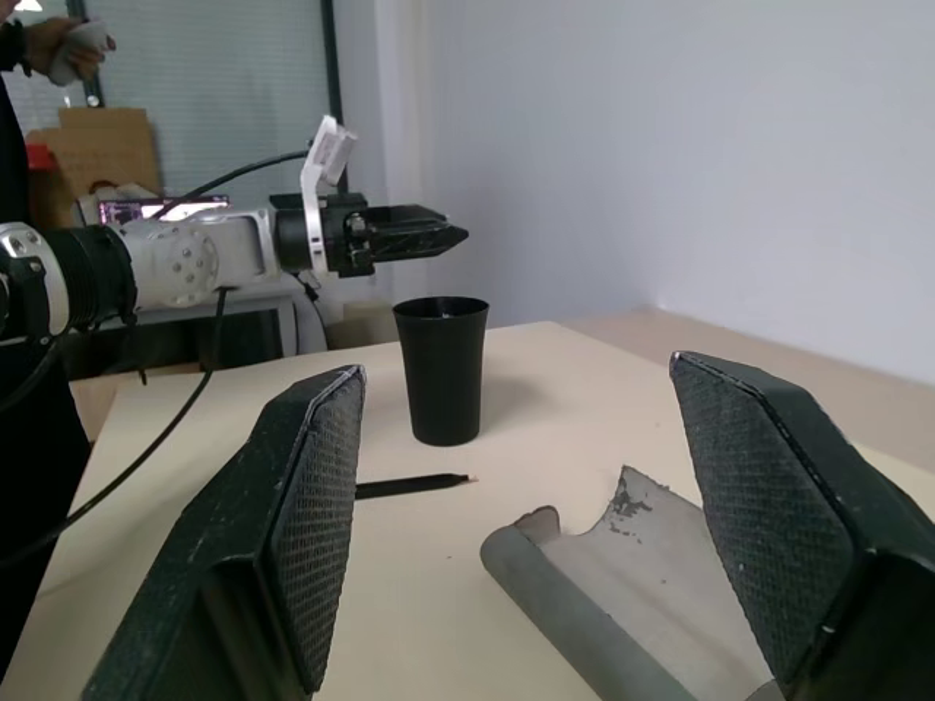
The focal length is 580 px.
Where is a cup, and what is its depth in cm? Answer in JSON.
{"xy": [436, 378], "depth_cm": 45.6}
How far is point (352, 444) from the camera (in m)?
0.094
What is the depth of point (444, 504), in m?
0.409
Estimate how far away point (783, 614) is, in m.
0.068
